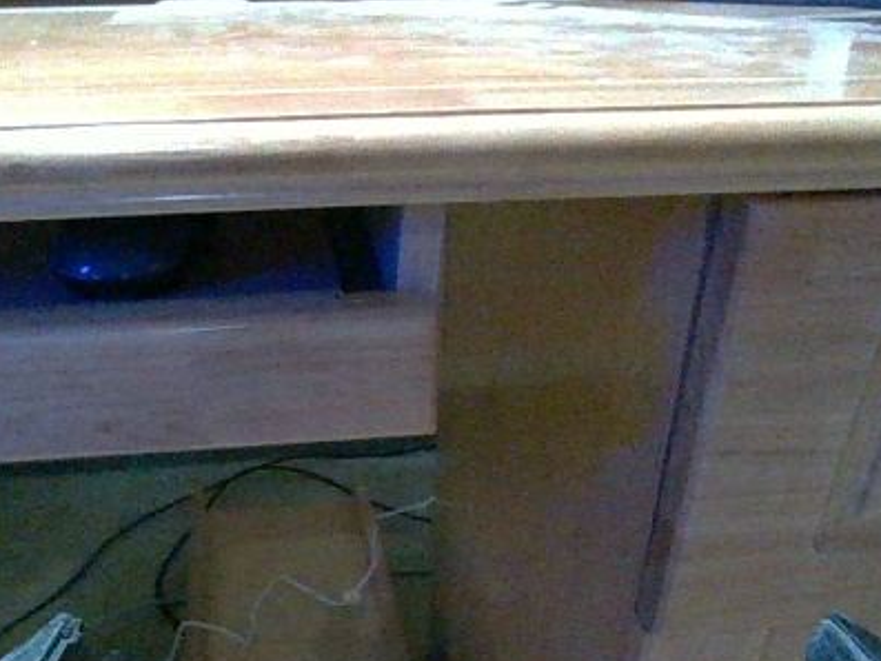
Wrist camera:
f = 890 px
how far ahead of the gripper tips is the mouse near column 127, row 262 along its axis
211 millimetres.

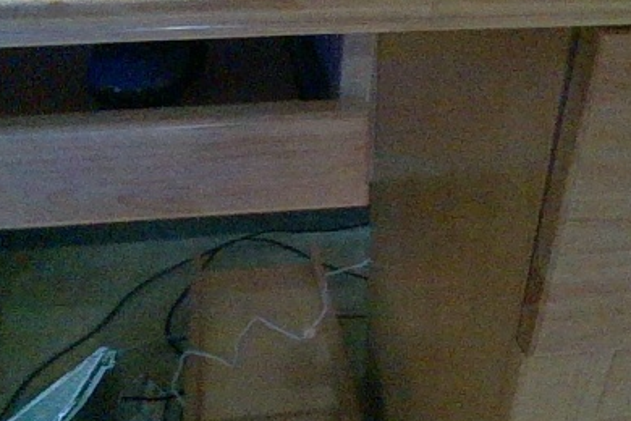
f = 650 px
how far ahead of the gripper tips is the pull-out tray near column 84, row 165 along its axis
189 millimetres.

